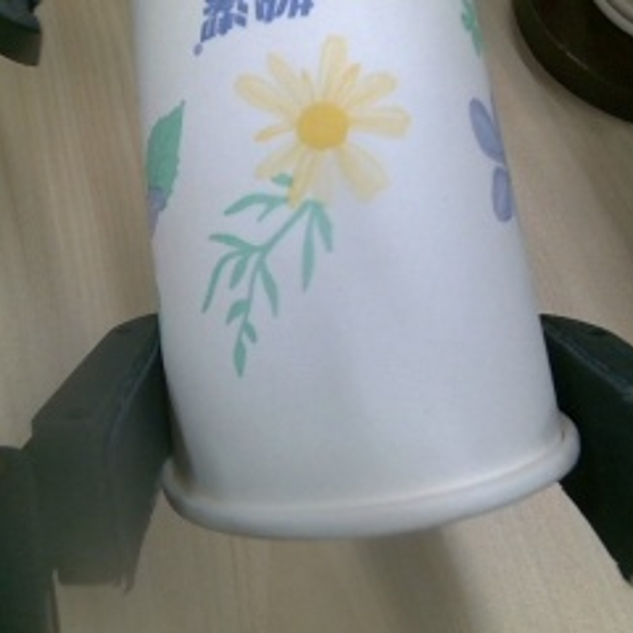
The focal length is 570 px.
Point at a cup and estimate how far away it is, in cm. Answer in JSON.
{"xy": [370, 425], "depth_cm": 5.6}
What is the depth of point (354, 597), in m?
0.138
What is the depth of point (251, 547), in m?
0.144
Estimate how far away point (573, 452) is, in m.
0.064
